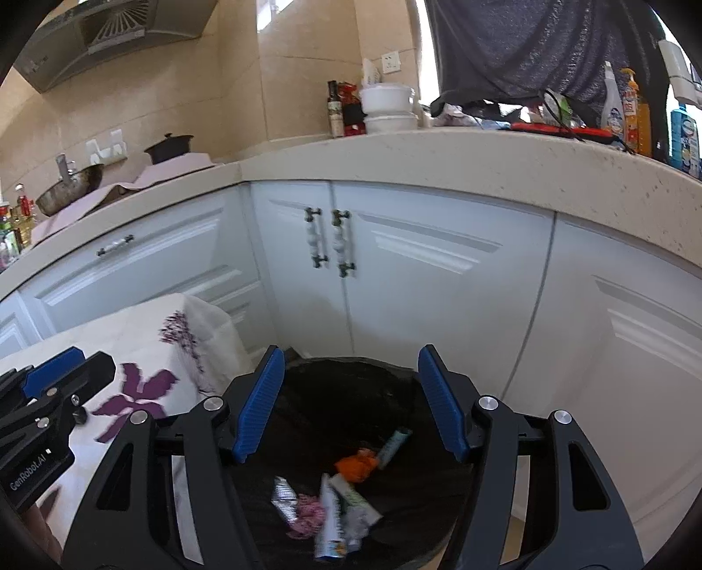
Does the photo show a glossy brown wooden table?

no

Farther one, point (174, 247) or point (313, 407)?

point (174, 247)

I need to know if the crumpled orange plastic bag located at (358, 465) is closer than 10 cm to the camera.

no

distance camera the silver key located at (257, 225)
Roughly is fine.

can't see any silver key

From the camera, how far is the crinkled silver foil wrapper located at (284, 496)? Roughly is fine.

25 cm

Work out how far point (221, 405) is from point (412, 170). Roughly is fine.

27 cm

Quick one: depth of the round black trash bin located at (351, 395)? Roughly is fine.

32 cm

